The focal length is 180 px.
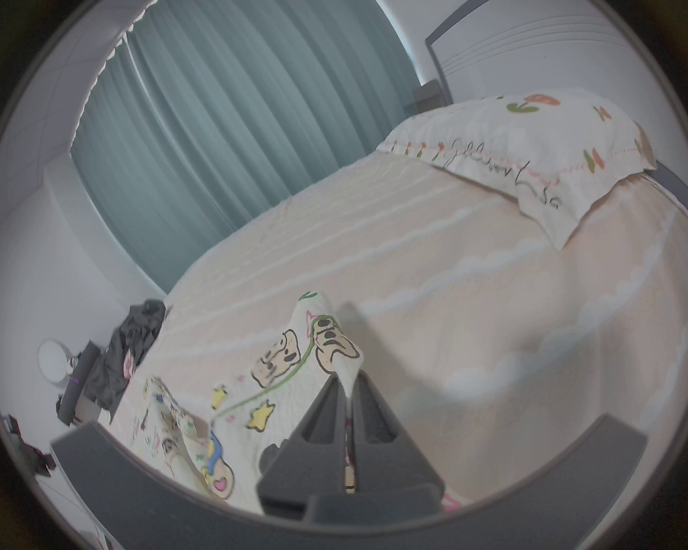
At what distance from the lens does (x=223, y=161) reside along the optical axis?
1.036 metres

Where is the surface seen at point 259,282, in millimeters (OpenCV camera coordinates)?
(-138, 11, 291)

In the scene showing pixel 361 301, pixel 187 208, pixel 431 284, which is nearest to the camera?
pixel 431 284

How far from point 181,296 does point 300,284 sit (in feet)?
2.392

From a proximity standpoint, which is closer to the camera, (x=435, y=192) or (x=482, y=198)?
(x=482, y=198)

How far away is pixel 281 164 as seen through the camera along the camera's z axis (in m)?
1.090

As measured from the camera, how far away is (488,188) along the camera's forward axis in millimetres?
178

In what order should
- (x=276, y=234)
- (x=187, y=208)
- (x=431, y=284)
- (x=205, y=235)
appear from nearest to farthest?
(x=431, y=284)
(x=276, y=234)
(x=187, y=208)
(x=205, y=235)

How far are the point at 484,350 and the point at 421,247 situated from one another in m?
0.110

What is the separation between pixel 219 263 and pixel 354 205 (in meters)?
0.548

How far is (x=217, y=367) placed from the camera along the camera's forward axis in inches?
7.24

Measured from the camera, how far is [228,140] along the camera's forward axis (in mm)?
948

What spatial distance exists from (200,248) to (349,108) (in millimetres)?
1672

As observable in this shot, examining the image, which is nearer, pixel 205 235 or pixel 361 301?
pixel 361 301

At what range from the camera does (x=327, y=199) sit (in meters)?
0.479

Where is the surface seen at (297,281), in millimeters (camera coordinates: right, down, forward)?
(-59, 7, 235)

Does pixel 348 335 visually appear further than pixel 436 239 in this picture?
No

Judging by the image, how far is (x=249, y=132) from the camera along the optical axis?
936 millimetres

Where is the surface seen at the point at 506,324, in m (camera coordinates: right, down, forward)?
(0.095, 0.029, 0.085)

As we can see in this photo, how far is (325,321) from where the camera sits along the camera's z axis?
0.111 metres

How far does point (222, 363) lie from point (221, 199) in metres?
1.472

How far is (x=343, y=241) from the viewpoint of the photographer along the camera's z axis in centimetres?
25.5

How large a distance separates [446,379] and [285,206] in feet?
2.678
